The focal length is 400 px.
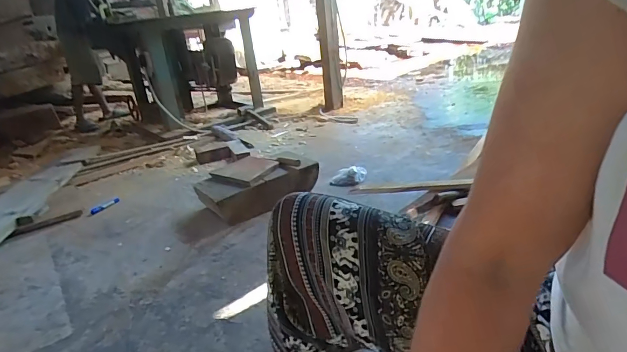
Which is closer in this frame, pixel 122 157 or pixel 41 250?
pixel 41 250

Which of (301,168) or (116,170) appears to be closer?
(301,168)

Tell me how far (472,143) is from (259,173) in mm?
1122

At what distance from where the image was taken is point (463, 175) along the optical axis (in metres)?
1.527

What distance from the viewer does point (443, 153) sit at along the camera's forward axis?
1.947 metres

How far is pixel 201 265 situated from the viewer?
1273 millimetres

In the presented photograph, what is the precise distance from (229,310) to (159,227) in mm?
624

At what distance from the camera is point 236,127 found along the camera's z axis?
2.715m

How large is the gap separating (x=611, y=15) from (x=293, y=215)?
38.3 cm

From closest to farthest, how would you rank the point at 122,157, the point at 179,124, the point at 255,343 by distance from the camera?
the point at 255,343 < the point at 122,157 < the point at 179,124

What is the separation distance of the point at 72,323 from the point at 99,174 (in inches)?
50.50

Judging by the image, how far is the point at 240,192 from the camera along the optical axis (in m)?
1.477

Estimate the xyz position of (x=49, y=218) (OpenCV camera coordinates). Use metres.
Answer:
(-1.113, 0.179, 1.699)

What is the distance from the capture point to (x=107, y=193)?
1.897 meters

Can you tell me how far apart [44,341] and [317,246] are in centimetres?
96.0

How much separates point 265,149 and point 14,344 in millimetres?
1496

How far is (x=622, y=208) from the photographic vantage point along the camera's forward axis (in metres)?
0.180

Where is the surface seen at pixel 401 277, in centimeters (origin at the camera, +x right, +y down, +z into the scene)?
(9.5, 11.0, 43.2)

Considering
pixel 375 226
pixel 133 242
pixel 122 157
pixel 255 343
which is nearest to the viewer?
pixel 375 226

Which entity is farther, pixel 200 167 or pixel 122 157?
pixel 122 157

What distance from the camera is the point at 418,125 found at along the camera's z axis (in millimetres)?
2429

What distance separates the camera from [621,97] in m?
0.178

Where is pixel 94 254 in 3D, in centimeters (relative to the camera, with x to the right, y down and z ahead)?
(-77.9, 28.1, 143.1)
